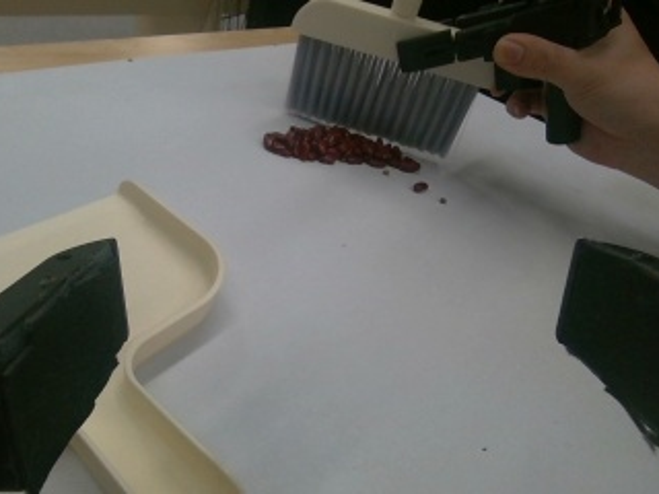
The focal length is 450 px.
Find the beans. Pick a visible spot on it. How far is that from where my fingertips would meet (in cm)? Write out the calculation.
Where the fingertips would meet: pixel (334, 255), depth: about 11.2 cm
Beans: pixel (336, 147), depth: about 36.0 cm
Forward = object depth - fingertip depth = 36.0 - 11.2 = 24.8 cm
Right of the fingertips: about 2.4 cm
Down from the fingertips: about -8.3 cm
Total distance = sqrt(forward^2 + right^2 + down^2) = sqrt(24.8^2 + 2.4^2 + (-8.3)^2) = 26.3 cm
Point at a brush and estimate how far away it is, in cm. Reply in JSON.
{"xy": [379, 87], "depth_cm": 36.7}
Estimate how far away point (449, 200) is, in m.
0.354
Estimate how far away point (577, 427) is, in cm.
21.5
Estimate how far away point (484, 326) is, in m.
0.254
